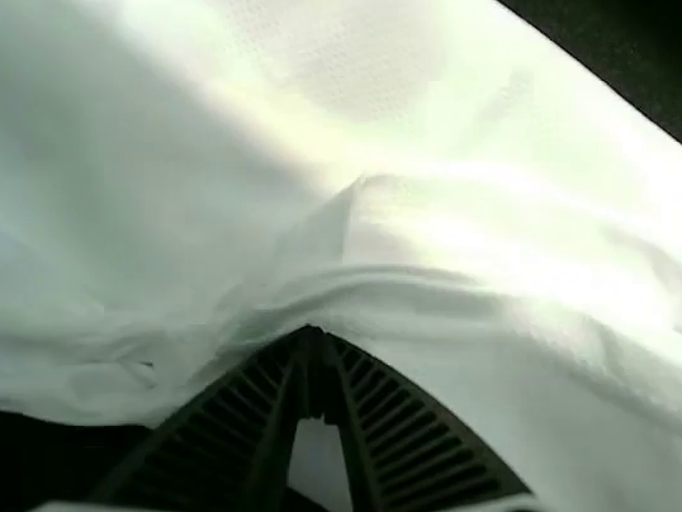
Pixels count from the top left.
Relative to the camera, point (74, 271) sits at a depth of 14 cm.
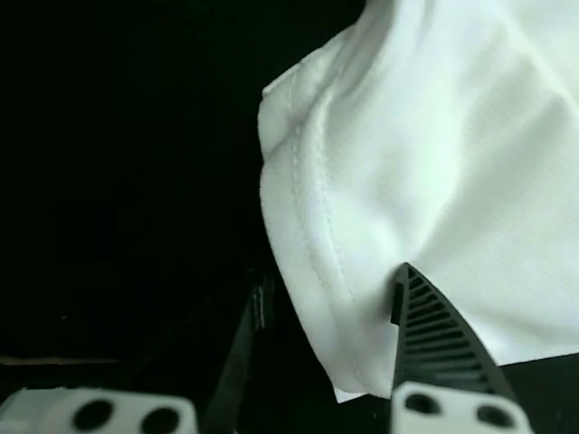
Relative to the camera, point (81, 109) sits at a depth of 12 cm.
